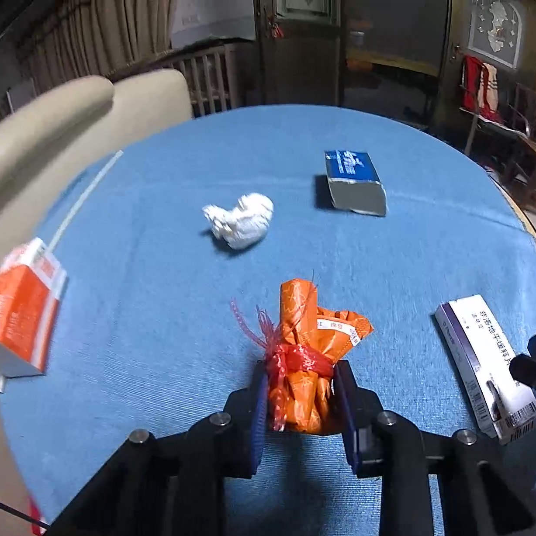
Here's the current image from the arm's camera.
Tell me if the white tissue wad seen at (x=242, y=225) is wider than 3.8 in. Answer yes or no.
Answer:
no
What depth would a depth sensor at the camera report for the white tissue wad seen at (x=242, y=225)? Roughly is fine.
Answer:
9 in
